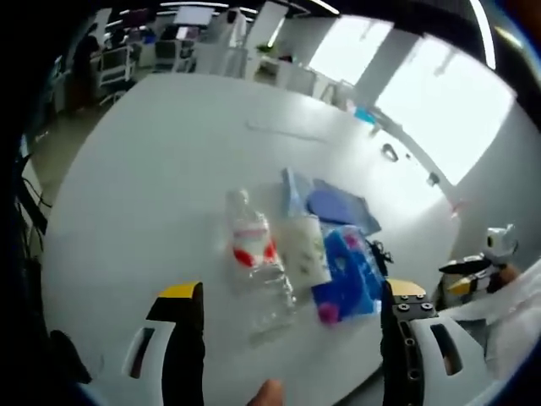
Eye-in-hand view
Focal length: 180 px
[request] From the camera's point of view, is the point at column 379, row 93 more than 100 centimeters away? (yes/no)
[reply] Yes
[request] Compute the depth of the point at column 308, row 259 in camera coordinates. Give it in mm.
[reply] Roughly 189 millimeters from the viewpoint.
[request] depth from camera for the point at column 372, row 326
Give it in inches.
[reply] It's 8.5 inches away.
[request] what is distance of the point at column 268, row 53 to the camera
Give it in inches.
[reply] 97.8 inches from the camera.
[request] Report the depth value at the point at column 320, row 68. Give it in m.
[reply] 3.076 meters, roughly.
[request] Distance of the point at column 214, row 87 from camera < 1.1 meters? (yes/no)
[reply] Yes
